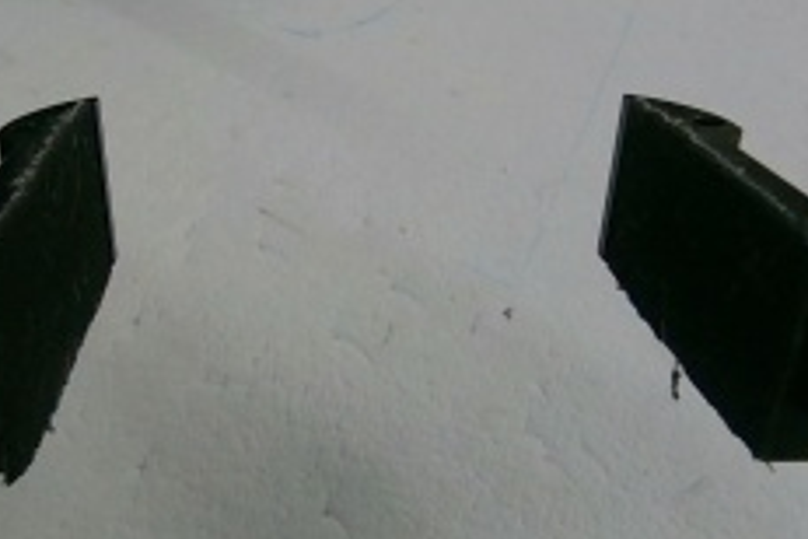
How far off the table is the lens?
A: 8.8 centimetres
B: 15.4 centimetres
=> B: 15.4 centimetres
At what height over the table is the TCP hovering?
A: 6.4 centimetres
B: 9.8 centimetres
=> A: 6.4 centimetres
